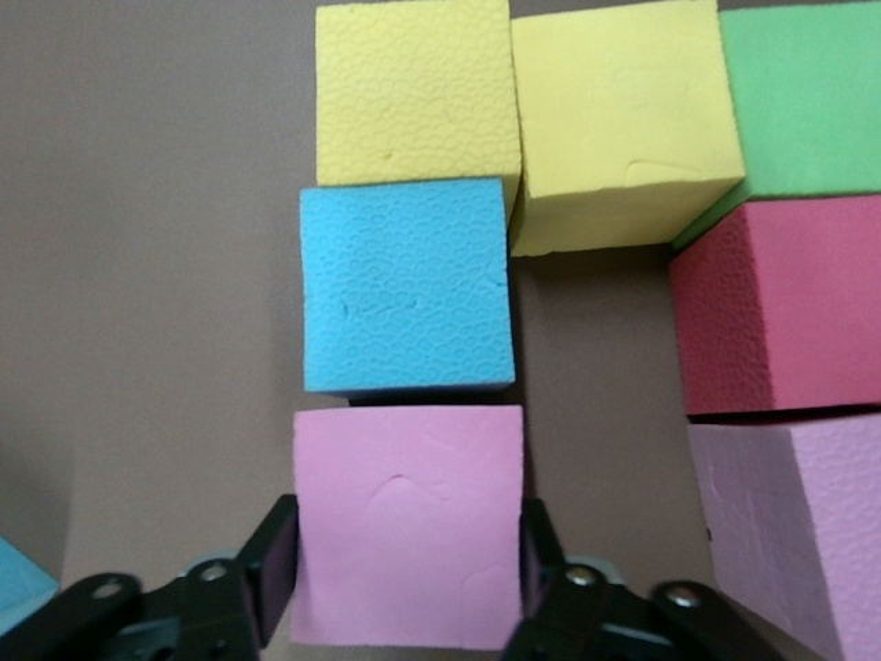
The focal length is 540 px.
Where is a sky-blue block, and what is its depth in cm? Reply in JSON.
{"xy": [405, 260], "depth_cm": 15.0}
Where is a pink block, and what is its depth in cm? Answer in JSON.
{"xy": [410, 489], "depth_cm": 14.1}
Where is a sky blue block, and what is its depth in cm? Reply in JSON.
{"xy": [25, 585], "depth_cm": 18.5}
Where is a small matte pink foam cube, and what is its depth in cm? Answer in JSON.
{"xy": [790, 489], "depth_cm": 14.3}
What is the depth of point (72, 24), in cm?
23.7
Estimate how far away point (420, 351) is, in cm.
14.5
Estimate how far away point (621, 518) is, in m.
0.20
